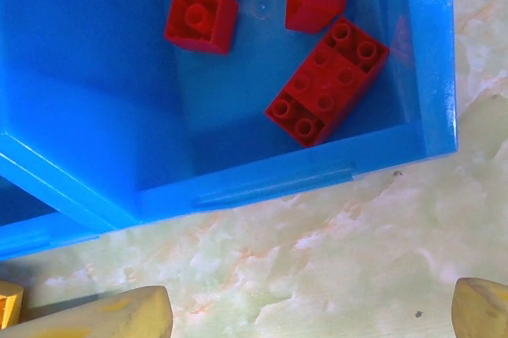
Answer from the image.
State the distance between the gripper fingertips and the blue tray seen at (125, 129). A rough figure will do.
13 centimeters
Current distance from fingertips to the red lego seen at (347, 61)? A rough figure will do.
13 centimeters
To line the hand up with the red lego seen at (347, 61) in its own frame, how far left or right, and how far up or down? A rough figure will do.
2 centimeters to the right / 4 centimeters up
